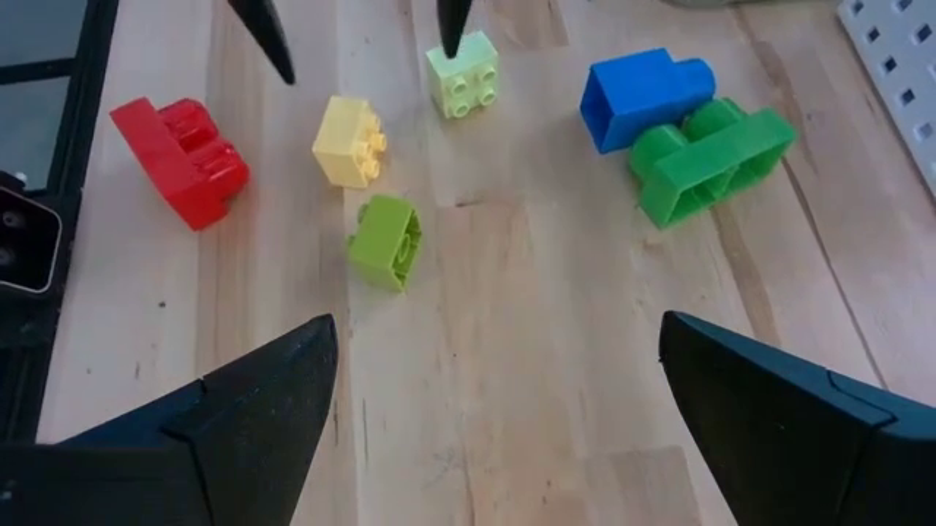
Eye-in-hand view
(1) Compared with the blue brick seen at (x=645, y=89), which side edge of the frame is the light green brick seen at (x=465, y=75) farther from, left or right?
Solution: right
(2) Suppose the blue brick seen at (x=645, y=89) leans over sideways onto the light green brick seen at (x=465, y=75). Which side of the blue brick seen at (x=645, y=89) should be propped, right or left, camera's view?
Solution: left
